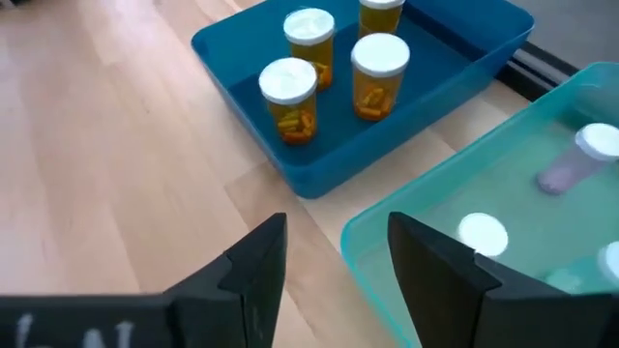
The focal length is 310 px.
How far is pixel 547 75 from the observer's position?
11.54 inches

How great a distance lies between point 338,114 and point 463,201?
0.453 feet

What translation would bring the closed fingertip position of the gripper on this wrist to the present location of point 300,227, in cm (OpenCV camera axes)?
(-1.7, 2.5, 14.7)

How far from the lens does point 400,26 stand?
1.219 feet

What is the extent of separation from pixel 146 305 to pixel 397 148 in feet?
0.90

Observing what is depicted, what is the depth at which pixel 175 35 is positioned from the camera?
40.2 centimetres

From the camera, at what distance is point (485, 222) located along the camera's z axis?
0.603ft

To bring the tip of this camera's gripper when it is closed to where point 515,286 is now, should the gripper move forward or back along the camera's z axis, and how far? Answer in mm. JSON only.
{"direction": "back", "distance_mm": 50}

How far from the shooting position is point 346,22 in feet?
1.24

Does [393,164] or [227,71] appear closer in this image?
[393,164]

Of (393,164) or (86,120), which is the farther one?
(86,120)

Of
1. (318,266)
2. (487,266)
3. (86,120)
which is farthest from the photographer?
(86,120)

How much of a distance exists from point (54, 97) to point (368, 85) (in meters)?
0.35

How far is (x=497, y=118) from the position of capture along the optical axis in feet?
0.97

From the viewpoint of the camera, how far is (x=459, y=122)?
297mm

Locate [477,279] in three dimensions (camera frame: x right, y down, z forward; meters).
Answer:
(0.034, 0.021, 0.062)

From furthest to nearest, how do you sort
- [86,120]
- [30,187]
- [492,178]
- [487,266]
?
[86,120], [30,187], [492,178], [487,266]

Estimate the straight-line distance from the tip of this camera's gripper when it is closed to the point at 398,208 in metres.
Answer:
0.12

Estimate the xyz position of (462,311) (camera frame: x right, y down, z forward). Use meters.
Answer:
(0.032, 0.028, 0.065)

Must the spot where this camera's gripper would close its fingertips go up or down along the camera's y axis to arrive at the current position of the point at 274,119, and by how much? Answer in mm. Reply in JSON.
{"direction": "up", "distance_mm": 66}

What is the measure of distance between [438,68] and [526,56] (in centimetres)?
8.3

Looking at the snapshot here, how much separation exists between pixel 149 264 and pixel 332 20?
0.26m

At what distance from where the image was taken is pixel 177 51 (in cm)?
38.5

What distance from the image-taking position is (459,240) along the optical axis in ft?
0.60

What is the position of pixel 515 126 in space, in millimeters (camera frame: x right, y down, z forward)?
(153, -36, 230)

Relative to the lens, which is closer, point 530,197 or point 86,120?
point 530,197

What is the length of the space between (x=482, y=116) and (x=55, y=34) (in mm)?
539
